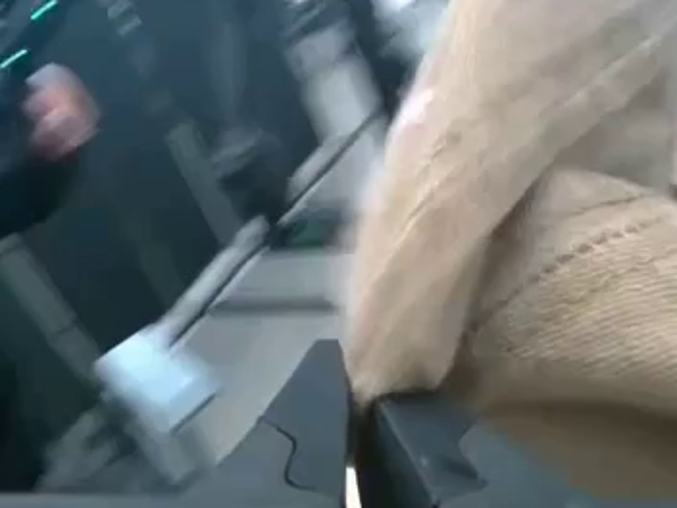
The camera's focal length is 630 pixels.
[request] The point at x=235, y=356 and the tan hat located at x=402, y=370: which is further from the camera?
[reply] point at x=235, y=356
[request] how far past the point at x=410, y=472 is the point at x=175, y=116, depth-wise
Measure in feet.
[reply] 8.6
[request] What depth does the camera see the point at x=225, y=124 at? Measure in feet.
[reply] 9.6
[request] I'm wondering how far the point at x=208, y=72 is from the tan hat located at x=402, y=370. Measure in feet.
[reply] 9.7
[request] does the point at x=202, y=158 exceed 12 feet in distance from the camera
(Y/N)
[reply] N.
